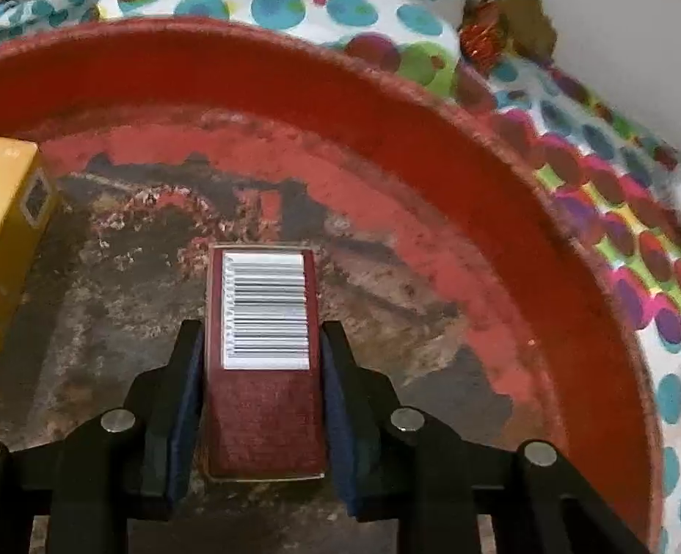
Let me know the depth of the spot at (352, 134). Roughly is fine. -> 17 centimetres
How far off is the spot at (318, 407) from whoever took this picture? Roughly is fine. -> 10 centimetres
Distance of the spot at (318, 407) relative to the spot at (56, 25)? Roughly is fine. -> 43 centimetres
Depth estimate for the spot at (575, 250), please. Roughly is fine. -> 14 centimetres
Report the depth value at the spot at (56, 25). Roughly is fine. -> 32 centimetres
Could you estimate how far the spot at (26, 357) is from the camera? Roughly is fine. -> 12 centimetres
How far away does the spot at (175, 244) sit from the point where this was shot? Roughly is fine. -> 14 centimetres
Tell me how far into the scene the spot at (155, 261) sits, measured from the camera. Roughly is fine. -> 14 centimetres
